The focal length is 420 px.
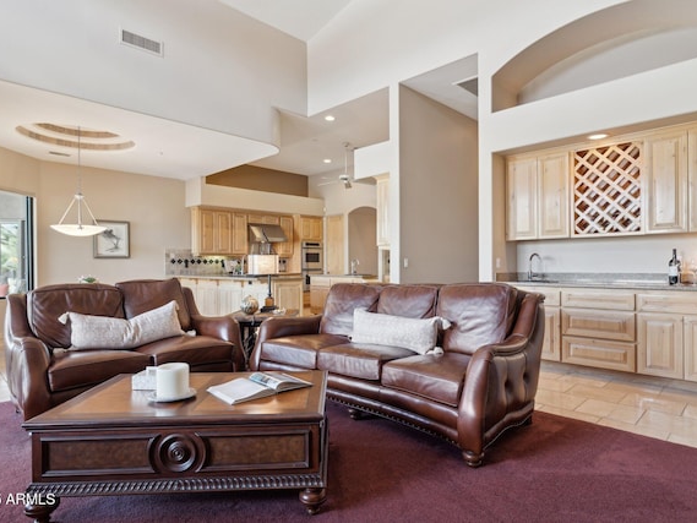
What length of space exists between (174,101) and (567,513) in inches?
209

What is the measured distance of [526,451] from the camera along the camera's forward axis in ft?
7.76

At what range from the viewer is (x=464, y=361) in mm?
2605

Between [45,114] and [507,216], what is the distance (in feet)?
17.4

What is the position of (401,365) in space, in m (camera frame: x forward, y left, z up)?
(2.56, -0.33, -0.64)

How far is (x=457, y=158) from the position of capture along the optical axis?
610 cm

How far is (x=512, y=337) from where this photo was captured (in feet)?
8.59

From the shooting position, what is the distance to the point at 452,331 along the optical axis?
2.98 metres

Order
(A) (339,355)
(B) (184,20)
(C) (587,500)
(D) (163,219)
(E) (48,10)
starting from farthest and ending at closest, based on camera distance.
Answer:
(D) (163,219) → (B) (184,20) → (E) (48,10) → (A) (339,355) → (C) (587,500)

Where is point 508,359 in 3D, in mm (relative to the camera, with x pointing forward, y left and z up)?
(2348, -911, -556)

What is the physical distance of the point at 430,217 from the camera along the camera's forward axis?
5.59m

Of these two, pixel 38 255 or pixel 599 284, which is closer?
pixel 599 284

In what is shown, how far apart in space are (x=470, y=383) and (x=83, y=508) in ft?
6.22

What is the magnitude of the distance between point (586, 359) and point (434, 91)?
3740 mm

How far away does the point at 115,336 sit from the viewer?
322 centimetres

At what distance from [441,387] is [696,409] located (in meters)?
2.23

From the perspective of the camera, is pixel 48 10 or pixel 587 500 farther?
pixel 48 10

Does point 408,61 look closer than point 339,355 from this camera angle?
No

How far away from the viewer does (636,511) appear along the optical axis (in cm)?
180

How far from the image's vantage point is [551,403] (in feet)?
10.6

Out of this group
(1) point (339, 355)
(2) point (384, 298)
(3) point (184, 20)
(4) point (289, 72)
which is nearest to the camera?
(1) point (339, 355)

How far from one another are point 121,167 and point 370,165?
15.1ft

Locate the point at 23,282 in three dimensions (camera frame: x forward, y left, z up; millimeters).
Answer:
(6700, 5087, -327)
